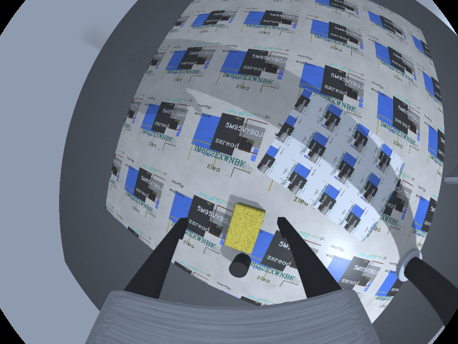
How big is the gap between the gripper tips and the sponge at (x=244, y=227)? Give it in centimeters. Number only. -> 20.4
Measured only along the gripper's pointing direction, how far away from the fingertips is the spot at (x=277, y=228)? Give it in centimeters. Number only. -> 15.7
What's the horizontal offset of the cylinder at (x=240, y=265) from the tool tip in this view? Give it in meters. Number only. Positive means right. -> 0.018
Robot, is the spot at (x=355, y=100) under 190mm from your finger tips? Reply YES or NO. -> NO.
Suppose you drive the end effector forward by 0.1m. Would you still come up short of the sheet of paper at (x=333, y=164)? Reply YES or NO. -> YES.
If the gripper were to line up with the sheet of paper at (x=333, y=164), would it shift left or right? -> right
